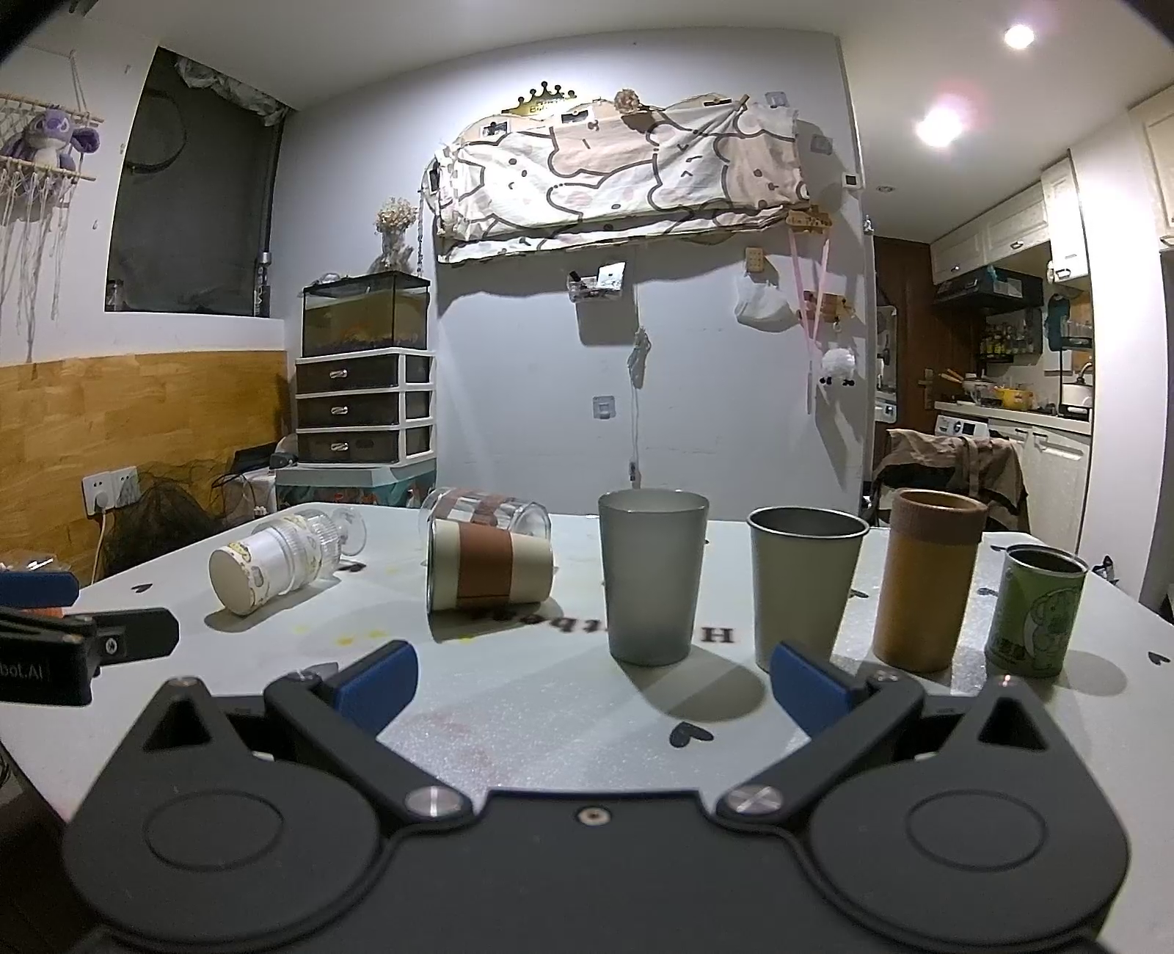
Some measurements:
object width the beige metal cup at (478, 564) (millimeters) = 65
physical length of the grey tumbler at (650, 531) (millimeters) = 123
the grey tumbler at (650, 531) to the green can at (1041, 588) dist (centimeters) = 28.0
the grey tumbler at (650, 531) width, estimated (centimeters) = 6.3
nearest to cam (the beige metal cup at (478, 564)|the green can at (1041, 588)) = green can
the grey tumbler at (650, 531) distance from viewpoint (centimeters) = 33.5
